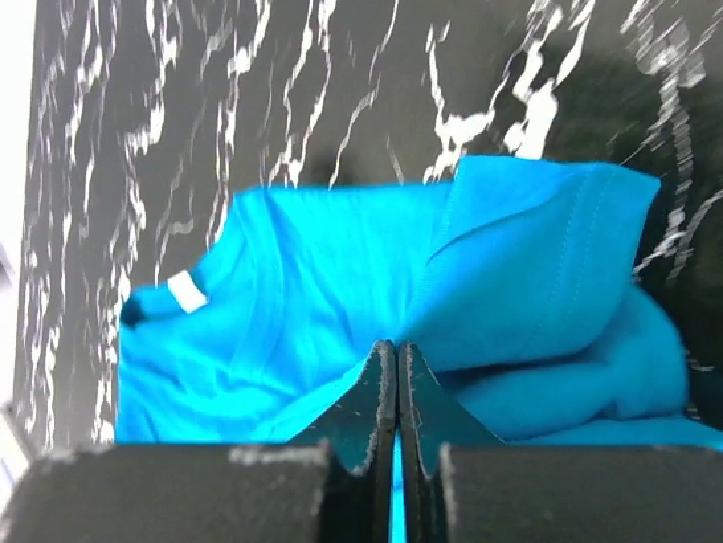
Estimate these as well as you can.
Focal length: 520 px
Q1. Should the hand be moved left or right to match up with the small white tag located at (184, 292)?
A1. Left

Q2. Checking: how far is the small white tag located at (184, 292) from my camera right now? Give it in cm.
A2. Around 35.7 cm

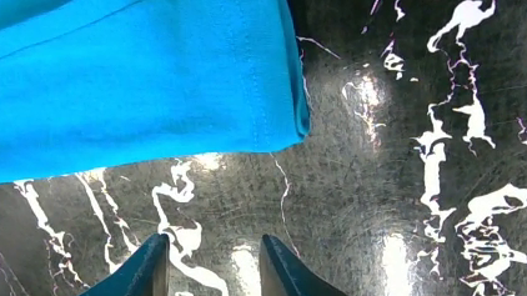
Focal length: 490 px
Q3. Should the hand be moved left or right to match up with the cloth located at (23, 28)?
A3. Left

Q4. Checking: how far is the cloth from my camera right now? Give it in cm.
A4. Around 17.6 cm

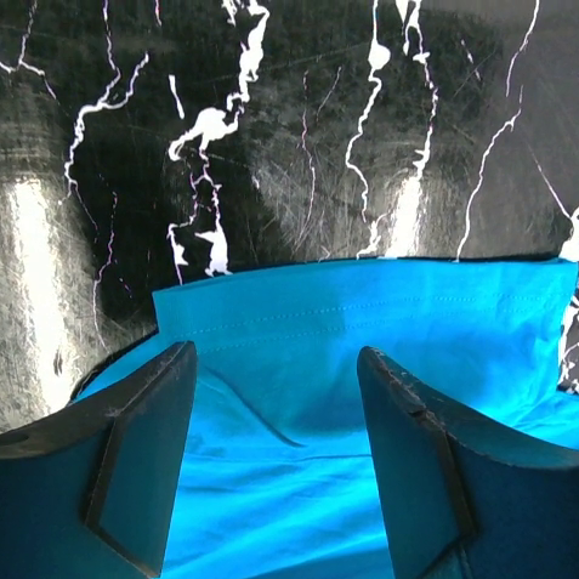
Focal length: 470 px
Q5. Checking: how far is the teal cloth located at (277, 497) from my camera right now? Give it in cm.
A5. Around 20.0 cm

